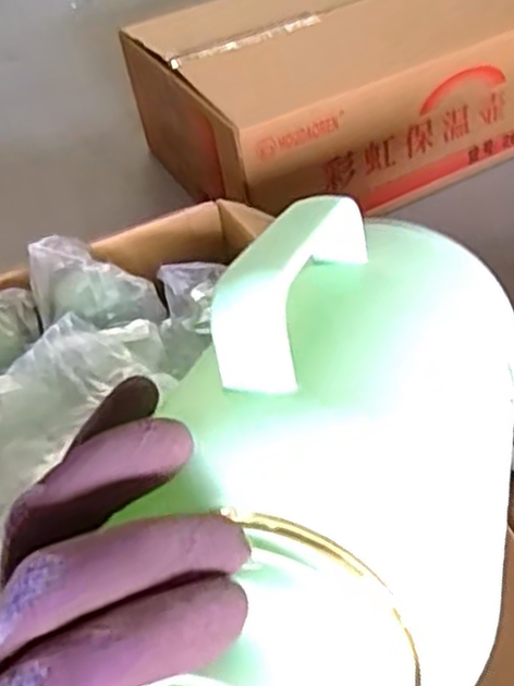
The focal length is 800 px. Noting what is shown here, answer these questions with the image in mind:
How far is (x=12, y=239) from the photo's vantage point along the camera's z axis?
73.22 inches

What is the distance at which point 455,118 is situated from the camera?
1400mm

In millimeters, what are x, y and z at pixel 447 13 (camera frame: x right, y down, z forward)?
(341, -594, 1375)

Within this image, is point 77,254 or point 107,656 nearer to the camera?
point 107,656

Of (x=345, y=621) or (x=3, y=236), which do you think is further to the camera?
(x=3, y=236)

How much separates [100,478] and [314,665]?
0.071 meters

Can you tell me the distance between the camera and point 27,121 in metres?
1.939

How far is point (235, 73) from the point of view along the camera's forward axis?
1.338 metres

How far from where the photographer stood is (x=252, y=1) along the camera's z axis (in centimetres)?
145.3

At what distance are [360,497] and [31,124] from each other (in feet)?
6.170

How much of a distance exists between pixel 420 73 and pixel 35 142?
1.006 metres

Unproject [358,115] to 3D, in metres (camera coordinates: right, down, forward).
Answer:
(0.172, -0.384, 1.316)

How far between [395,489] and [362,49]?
1.232m

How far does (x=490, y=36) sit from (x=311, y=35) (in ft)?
1.023

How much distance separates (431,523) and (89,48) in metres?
1.879

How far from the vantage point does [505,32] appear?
4.355 ft

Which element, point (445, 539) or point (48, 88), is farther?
point (48, 88)

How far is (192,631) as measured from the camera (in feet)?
0.600

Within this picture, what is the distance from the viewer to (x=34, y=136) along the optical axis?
1925mm

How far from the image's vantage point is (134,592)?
19.0cm

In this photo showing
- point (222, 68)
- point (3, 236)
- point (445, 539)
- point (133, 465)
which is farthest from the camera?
point (3, 236)

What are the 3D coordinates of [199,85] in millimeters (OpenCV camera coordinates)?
(-96, -438, 1340)

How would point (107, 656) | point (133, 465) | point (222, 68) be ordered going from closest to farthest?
point (107, 656)
point (133, 465)
point (222, 68)
